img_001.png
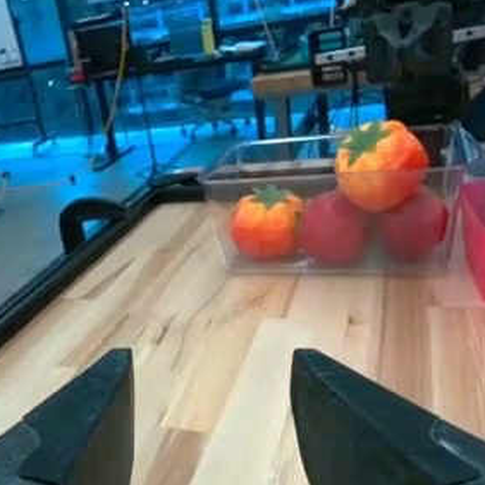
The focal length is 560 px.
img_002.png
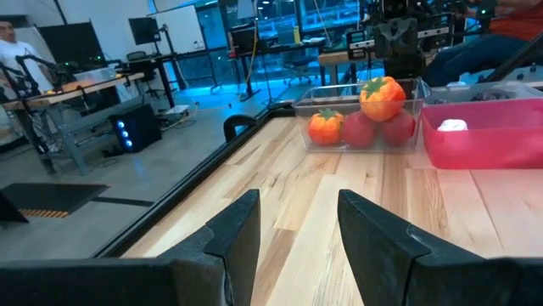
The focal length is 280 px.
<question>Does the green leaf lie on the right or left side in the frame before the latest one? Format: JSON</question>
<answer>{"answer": "right"}</answer>
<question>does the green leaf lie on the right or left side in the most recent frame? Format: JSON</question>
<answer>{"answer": "right"}</answer>
